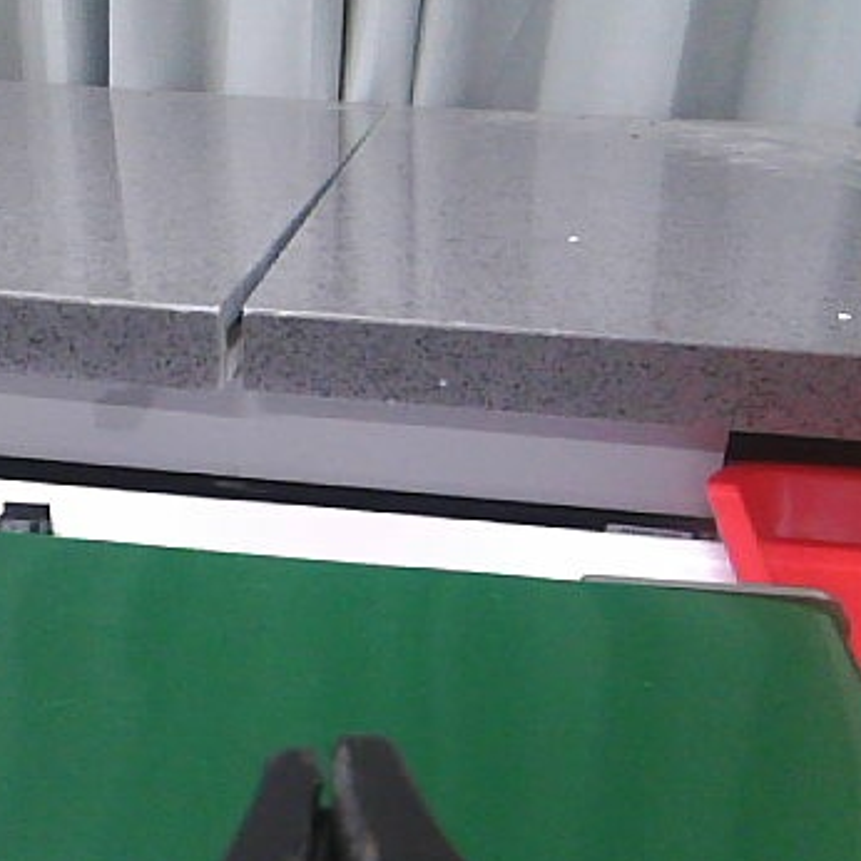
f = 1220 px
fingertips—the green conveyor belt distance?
202mm

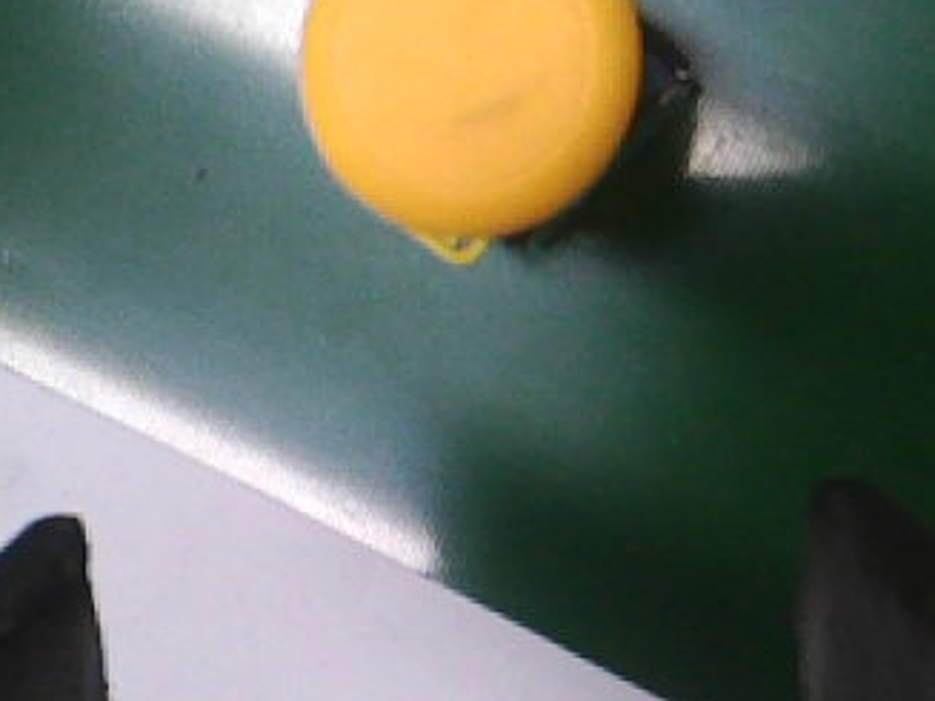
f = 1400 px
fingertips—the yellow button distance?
57mm

